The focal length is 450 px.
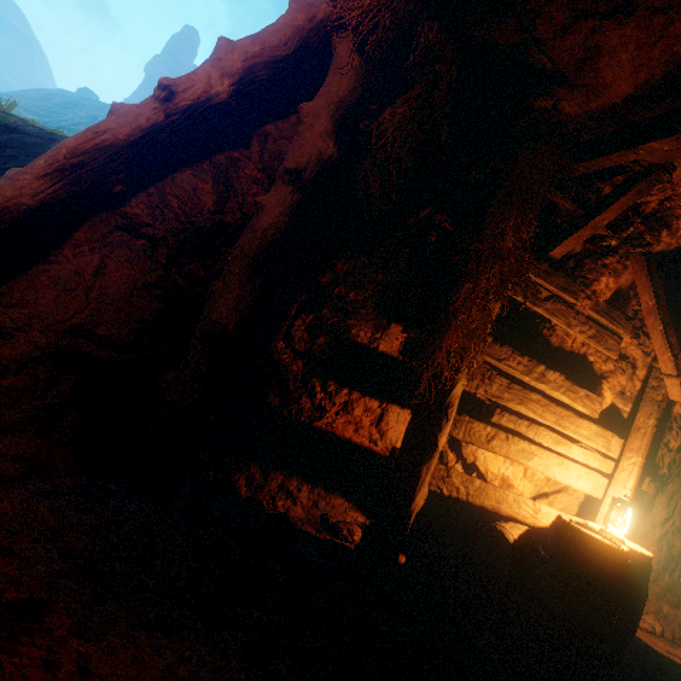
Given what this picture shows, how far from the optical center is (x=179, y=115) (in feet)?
10.6

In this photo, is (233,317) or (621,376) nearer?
(233,317)

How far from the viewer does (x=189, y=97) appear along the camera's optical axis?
10.5 feet

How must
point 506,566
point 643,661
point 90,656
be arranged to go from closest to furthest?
1. point 90,656
2. point 506,566
3. point 643,661

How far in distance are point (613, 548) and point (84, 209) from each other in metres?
4.93

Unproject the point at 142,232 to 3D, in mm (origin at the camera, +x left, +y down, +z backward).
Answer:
(1468, -825, -3445)

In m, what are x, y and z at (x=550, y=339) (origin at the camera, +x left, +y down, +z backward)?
(-2.31, -0.03, -4.84)

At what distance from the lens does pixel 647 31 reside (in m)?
2.78

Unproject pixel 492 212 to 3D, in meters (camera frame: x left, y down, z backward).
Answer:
(-1.35, -1.14, -3.85)

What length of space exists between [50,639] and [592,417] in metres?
5.20

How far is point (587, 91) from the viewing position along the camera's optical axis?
11.6 ft

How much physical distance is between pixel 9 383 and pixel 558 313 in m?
4.71

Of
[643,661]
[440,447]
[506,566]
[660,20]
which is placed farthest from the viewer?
[643,661]

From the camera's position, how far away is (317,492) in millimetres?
4527

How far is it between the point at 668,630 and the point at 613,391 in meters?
3.55

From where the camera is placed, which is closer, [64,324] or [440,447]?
[64,324]

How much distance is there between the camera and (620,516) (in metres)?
4.90

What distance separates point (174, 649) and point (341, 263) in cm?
296

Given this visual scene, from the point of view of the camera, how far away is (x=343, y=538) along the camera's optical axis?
434 centimetres

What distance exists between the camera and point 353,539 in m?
4.36

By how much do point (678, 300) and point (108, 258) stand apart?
570cm

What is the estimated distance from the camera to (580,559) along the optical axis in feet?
12.6

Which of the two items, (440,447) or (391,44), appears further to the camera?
(440,447)
